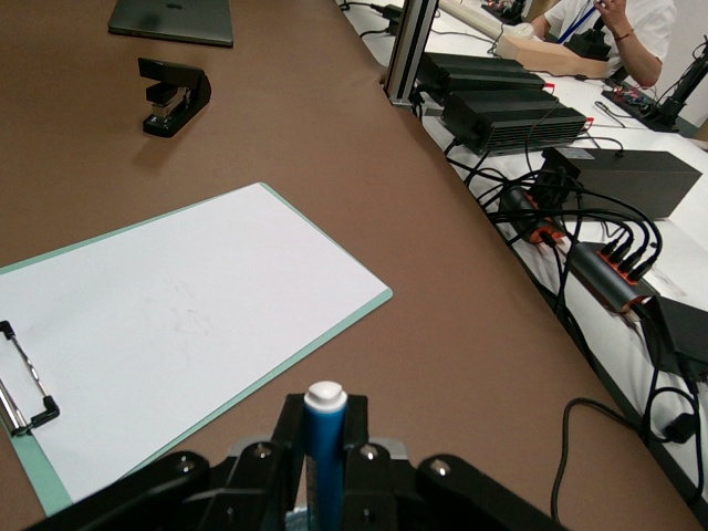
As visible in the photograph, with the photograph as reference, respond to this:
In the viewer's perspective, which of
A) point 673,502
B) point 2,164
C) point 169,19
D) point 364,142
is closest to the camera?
point 673,502

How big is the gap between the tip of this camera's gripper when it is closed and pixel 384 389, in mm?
194

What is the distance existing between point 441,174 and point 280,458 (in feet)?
1.84

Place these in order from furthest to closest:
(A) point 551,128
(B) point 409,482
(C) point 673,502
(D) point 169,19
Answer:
1. (D) point 169,19
2. (A) point 551,128
3. (C) point 673,502
4. (B) point 409,482

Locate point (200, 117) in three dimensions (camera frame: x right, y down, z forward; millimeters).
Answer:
(-220, -212, 603)

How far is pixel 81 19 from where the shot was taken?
30.11 inches

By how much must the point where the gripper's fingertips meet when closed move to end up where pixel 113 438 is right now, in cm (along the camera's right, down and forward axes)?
(-15.0, 5.3, 11.7)

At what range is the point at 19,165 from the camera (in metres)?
0.46

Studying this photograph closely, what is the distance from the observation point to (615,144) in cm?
88.0

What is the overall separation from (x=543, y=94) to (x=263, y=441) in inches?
34.96

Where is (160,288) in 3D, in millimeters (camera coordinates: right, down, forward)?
(-172, 18, 375)

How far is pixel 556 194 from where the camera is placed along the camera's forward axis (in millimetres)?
537

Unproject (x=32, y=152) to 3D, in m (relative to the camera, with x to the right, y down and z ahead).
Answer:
(-0.363, -0.129, 0.475)

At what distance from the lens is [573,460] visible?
0.34m

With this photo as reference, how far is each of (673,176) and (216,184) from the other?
637 mm

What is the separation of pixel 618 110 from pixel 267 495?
4.117ft

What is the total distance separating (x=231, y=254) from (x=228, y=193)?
4.19 inches

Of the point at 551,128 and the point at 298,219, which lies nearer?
the point at 298,219

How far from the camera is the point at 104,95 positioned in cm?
59.3

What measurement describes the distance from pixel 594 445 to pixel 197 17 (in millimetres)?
974

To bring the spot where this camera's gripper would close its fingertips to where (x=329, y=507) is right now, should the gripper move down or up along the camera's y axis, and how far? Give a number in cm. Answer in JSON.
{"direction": "down", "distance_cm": 2.6}

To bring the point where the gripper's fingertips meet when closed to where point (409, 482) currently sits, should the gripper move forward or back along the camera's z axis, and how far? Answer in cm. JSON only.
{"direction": "back", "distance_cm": 5.1}

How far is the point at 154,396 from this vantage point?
0.31 meters

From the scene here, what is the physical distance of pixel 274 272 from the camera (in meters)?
0.42

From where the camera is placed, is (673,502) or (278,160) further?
(278,160)

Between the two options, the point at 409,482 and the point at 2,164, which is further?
the point at 2,164

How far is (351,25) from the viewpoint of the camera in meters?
1.07
